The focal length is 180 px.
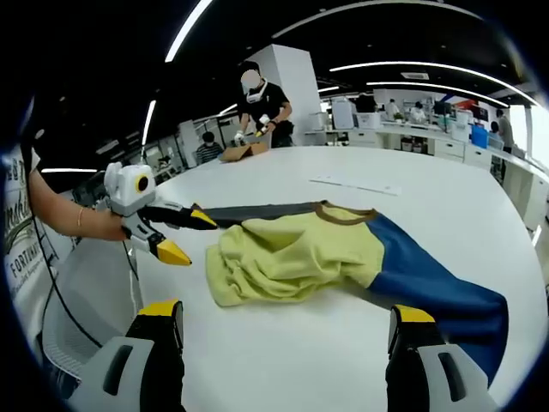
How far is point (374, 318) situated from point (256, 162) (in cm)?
103.4

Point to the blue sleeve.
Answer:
(437,287)

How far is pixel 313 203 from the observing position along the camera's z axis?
1.410 ft

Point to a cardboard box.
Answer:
(244, 153)

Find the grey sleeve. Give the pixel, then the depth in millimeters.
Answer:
[256, 211], 462 millimeters

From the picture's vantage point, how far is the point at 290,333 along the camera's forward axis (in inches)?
7.07

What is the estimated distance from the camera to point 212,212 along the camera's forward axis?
0.520m

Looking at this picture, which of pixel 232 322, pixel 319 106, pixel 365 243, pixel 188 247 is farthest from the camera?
pixel 319 106

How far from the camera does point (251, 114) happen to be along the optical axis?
4.893 ft

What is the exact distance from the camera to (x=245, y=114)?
4.967ft

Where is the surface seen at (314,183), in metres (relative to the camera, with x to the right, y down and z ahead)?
(0.101, -0.121, 0.559)

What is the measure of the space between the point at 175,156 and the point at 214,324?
6050 millimetres

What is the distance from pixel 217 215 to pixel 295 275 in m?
0.350

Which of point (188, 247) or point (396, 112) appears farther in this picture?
point (396, 112)

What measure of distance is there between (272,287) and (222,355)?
10.8 centimetres

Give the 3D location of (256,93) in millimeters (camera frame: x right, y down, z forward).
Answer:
(-231, -1157, 1342)

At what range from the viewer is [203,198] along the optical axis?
0.664 m

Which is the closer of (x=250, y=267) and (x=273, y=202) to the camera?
(x=250, y=267)

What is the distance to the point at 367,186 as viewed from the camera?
469 mm

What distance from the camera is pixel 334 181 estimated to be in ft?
1.785
